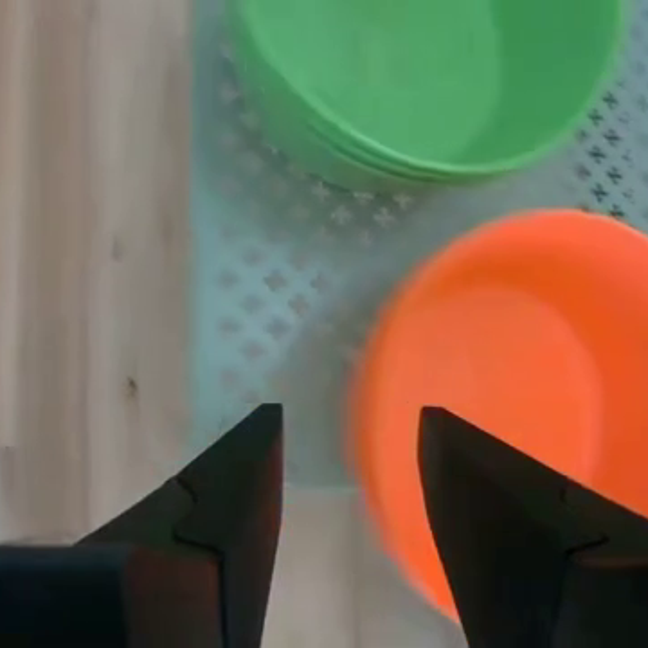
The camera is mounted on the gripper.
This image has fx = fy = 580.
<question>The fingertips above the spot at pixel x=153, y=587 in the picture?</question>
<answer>yes</answer>
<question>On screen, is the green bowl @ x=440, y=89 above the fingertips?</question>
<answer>yes</answer>
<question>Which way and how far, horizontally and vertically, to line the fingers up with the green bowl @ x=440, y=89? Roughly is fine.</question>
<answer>right by 4 cm, up by 6 cm</answer>
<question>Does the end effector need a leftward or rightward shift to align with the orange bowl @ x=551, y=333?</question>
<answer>right</answer>
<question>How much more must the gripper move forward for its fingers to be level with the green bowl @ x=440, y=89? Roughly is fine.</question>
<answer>13 cm</answer>
